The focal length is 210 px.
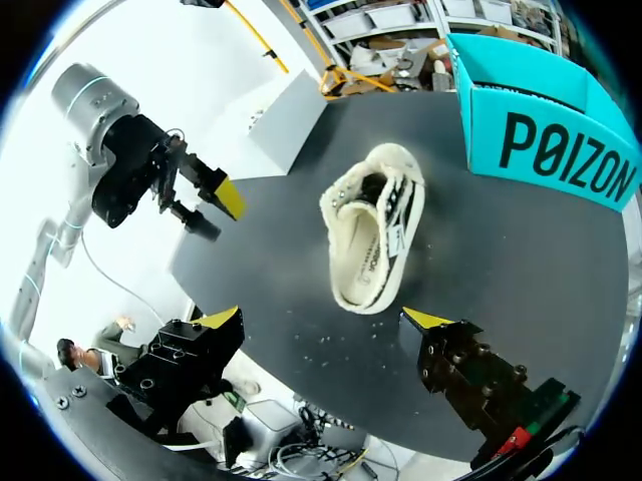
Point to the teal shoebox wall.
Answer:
(552, 150)

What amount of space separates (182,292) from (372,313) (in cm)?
173.1

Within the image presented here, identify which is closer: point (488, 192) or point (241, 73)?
point (488, 192)

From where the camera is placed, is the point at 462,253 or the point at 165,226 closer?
the point at 462,253

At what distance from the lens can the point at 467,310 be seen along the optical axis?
0.202m

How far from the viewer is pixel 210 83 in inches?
47.41

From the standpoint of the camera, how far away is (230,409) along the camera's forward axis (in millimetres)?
1082

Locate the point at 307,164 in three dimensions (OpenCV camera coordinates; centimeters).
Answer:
(-3.1, -16.3, 45.7)

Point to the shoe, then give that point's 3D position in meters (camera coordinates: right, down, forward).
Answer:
(372, 241), at (0.069, 0.005, 0.278)

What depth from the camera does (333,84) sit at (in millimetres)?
1830

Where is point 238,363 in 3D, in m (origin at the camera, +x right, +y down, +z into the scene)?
(-0.570, 0.868, 1.193)

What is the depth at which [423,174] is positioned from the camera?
30.7 centimetres

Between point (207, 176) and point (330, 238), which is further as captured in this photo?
point (330, 238)

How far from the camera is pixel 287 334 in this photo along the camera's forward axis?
1.010ft

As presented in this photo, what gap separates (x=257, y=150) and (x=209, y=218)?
30.5cm

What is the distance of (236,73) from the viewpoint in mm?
1351

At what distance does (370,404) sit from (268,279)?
271 millimetres

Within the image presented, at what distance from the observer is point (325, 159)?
0.435m

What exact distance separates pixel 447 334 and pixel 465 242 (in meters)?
0.231
